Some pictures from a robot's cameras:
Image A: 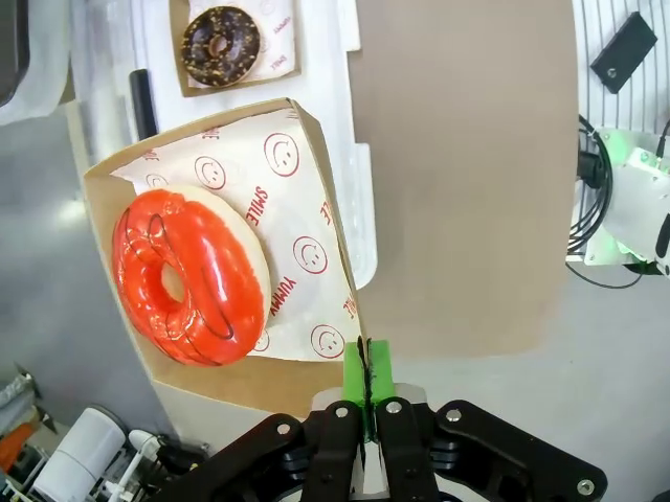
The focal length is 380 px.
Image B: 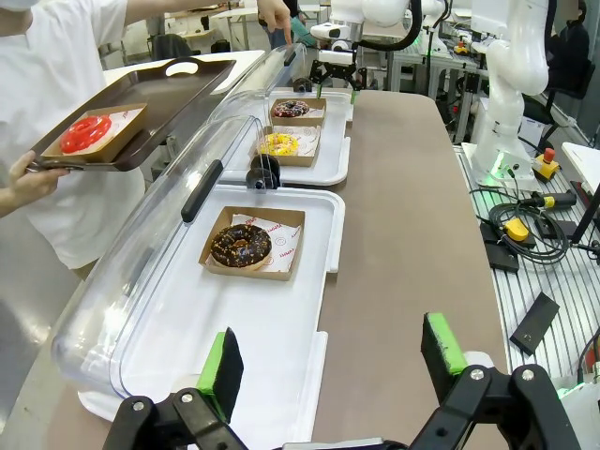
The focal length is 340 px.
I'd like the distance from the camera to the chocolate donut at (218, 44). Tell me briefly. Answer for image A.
35.4 cm, roughly.
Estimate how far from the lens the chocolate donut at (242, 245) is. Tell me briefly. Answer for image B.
Maybe 51.3 cm.
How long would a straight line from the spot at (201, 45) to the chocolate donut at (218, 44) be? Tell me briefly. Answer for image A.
That's roughly 2.0 cm.
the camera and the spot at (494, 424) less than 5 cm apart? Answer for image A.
nope
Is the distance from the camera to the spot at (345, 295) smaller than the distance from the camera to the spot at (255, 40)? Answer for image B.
yep
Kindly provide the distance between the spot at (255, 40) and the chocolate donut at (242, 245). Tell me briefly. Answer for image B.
Approximately 374.2 cm.
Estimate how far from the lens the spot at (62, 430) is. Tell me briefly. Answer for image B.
Approximately 31.6 cm.
